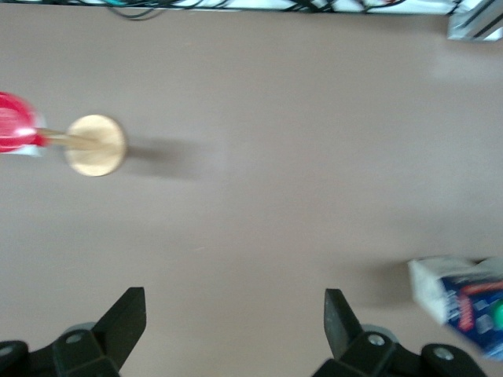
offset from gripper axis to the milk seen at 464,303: right by 0.283 m, down by 0.102 m
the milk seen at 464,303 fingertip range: 0.372 m
